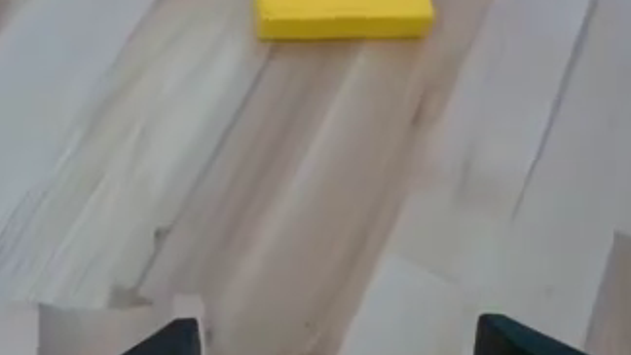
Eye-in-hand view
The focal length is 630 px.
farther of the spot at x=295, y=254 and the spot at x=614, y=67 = spot at x=614, y=67
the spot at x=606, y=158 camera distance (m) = 0.29
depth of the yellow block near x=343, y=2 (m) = 0.27
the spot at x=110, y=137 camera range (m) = 0.24
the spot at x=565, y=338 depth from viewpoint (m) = 0.25
